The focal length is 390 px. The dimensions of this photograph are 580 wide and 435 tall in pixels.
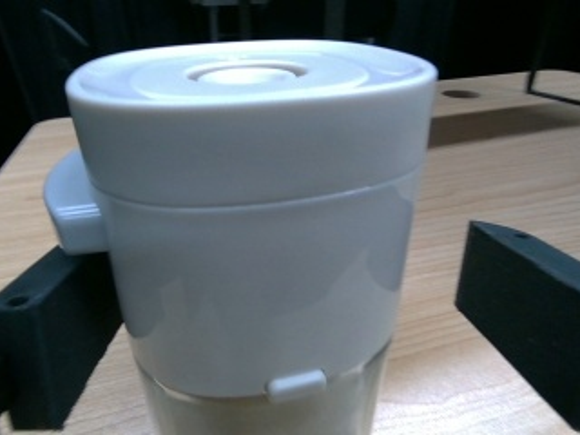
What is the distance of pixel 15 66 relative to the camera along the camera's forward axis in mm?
965

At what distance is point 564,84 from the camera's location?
0.691 m

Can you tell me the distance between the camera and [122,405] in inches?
6.65

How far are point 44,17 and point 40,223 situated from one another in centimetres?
118.5

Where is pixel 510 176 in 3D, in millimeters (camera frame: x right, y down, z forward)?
(204, -38, 385)

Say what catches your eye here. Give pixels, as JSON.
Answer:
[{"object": "cup", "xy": [251, 225]}]

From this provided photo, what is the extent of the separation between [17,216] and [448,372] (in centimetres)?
32.0

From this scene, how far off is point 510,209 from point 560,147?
0.177 meters

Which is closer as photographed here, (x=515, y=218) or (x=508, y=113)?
(x=515, y=218)

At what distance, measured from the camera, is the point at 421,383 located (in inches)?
7.38

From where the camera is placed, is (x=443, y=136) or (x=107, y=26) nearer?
(x=443, y=136)

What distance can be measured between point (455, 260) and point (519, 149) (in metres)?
0.242

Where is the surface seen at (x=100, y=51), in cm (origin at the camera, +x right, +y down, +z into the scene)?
(-87.6, -76.9, 174.1)

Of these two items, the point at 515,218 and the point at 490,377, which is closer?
the point at 490,377

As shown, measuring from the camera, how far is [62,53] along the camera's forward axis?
1.241 m

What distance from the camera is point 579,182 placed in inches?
14.82

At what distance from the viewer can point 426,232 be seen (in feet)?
0.980

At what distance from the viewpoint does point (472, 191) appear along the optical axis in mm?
357
